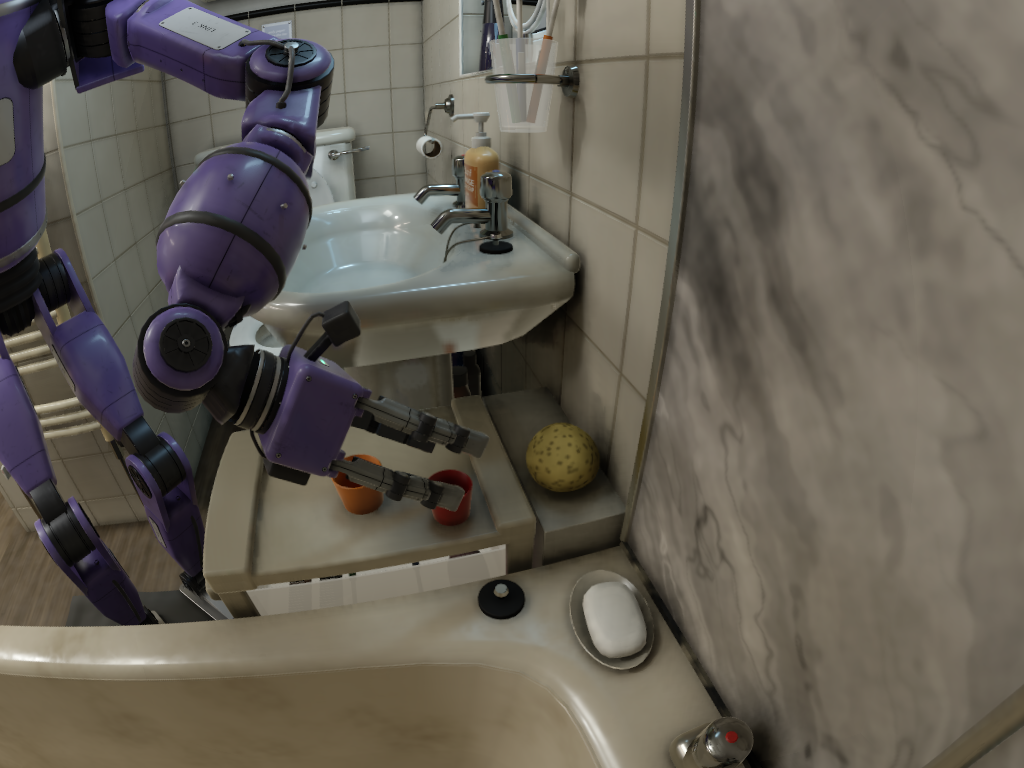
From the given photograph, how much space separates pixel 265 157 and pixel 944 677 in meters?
0.571

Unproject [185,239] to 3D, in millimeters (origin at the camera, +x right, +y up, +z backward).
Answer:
(-239, 106, -317)

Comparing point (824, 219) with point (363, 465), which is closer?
point (824, 219)

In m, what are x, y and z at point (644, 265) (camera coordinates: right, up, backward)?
(0.116, 0.104, -0.436)

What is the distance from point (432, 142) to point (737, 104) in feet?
3.119

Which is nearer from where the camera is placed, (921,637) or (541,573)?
(921,637)

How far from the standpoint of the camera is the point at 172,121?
128.4cm

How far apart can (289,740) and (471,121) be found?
108.8cm

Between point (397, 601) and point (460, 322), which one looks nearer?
point (397, 601)

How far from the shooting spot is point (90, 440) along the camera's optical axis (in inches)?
40.58

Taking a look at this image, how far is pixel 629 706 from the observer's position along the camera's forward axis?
0.387 meters

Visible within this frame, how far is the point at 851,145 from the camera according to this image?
0.204 meters

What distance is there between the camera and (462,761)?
0.548 metres

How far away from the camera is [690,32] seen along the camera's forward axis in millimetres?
291

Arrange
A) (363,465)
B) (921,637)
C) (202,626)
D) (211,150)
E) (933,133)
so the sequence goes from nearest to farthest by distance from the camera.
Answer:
(933,133), (921,637), (363,465), (202,626), (211,150)

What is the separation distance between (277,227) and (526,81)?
27.9 centimetres

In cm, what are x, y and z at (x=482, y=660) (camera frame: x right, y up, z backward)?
(-2.8, -26.2, -44.1)

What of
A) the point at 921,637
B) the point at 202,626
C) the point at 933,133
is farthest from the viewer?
the point at 202,626

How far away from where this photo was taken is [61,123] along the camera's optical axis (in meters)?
0.681

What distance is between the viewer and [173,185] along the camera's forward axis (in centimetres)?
138.0

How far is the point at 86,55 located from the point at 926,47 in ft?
2.853

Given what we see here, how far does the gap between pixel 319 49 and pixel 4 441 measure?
28.57 inches

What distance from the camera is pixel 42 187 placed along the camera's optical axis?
1.720 feet
